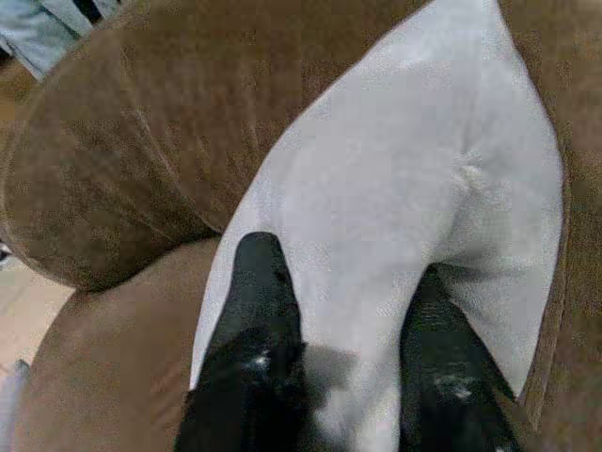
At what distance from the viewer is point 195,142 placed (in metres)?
0.50

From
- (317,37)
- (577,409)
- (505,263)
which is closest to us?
(505,263)

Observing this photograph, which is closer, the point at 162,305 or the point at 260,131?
the point at 260,131

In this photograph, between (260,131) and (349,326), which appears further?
(260,131)

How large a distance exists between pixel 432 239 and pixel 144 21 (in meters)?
0.53

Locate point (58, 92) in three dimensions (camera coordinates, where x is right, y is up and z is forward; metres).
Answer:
(-0.336, 0.181, 0.526)

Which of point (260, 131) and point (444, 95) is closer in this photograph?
point (444, 95)

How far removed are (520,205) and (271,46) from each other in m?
0.36

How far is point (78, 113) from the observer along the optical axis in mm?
529

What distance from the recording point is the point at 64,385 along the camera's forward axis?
538mm

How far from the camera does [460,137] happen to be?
8.2 centimetres

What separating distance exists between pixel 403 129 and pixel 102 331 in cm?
63.4

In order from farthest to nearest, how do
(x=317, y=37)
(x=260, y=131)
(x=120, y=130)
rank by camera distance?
(x=120, y=130), (x=260, y=131), (x=317, y=37)

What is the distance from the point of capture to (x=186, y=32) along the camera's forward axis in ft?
1.47

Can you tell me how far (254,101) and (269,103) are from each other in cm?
2.2

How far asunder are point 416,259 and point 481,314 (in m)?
0.04

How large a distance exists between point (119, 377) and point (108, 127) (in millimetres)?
348

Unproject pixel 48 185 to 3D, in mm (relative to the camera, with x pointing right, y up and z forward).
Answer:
(-368, 55, 551)

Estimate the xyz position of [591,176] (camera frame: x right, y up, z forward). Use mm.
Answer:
(154, 24, 198)

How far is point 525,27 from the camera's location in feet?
0.81

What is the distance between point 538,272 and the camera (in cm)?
9.8

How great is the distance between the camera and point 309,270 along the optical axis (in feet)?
0.21

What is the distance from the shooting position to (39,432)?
50.6 centimetres
